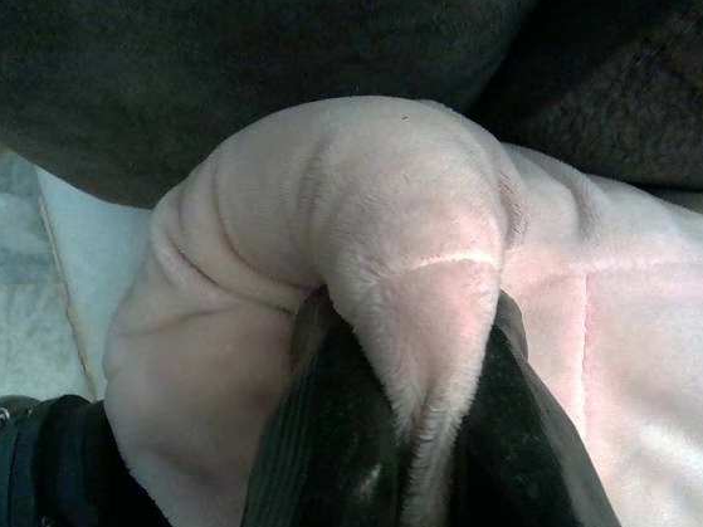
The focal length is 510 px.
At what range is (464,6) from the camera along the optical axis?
129mm

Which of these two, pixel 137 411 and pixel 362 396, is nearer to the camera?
pixel 362 396

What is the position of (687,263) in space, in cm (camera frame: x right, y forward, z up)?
(8.0, 11.9, 0.0)

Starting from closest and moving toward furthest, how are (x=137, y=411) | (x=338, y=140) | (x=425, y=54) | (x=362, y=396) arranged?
(x=362, y=396) < (x=338, y=140) < (x=137, y=411) < (x=425, y=54)

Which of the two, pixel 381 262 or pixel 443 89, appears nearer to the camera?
pixel 381 262

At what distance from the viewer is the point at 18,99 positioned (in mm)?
189

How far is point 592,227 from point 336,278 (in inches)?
3.23

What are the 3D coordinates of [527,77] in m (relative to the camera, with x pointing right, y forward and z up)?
(0.052, 0.150, 0.055)

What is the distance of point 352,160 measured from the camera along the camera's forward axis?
0.248 ft

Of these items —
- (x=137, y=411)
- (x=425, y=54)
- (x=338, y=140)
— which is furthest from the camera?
(x=425, y=54)

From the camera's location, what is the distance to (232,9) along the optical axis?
0.133 metres

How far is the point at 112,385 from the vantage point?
116 millimetres

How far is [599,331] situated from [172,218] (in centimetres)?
9.4

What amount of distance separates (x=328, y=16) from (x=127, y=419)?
10.9 cm

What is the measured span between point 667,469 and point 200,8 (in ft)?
0.502

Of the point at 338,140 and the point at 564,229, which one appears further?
the point at 564,229

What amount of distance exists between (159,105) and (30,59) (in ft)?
0.130

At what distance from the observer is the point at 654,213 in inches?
5.14

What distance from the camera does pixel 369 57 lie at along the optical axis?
0.147 meters

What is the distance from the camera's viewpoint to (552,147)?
5.72 inches

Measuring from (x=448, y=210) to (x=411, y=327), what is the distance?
16 millimetres

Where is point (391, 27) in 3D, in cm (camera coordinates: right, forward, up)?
(1.1, 13.5, 6.3)

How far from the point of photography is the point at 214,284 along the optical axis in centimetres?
10.8
